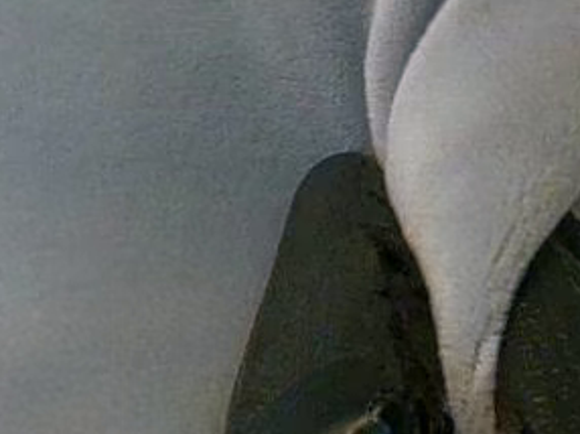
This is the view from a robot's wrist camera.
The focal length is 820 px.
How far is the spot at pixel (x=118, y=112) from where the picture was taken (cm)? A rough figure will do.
10
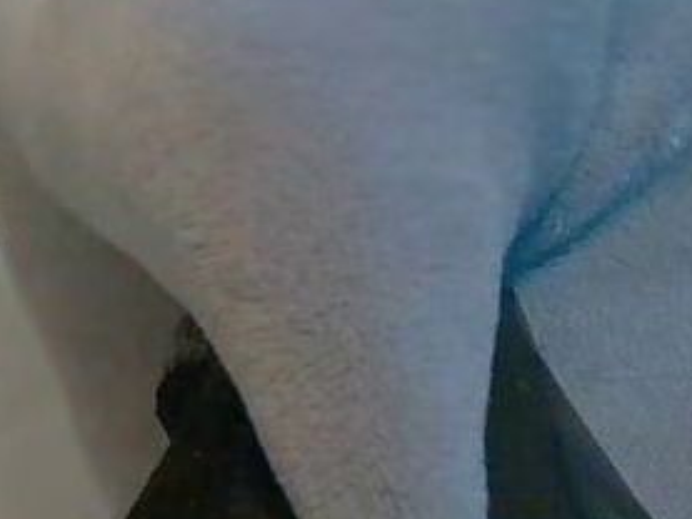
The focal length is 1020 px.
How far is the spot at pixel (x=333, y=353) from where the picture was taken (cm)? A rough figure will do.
6
